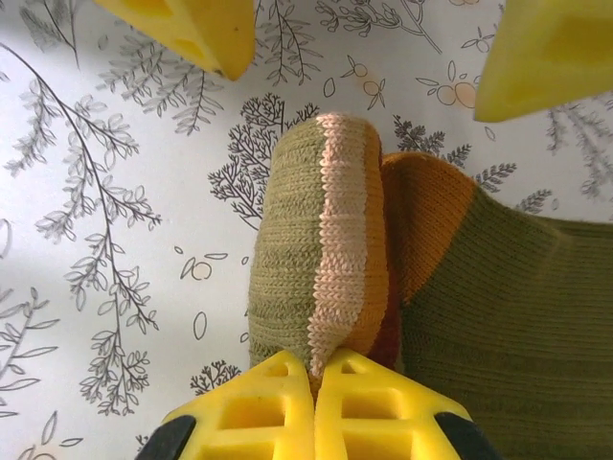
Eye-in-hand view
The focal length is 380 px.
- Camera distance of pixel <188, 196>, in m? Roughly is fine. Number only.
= 0.12
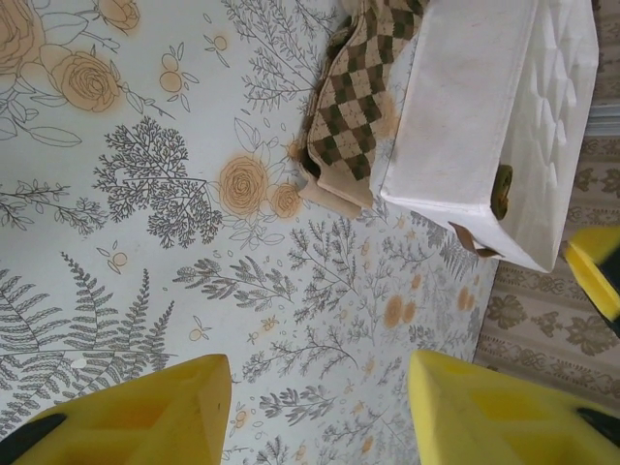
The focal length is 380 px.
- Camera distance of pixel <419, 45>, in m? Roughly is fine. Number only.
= 0.38
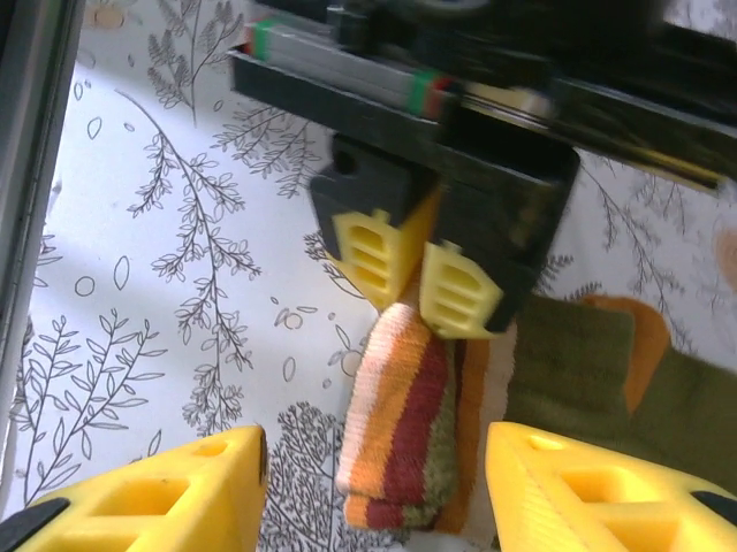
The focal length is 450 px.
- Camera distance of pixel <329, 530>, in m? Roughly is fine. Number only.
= 0.14
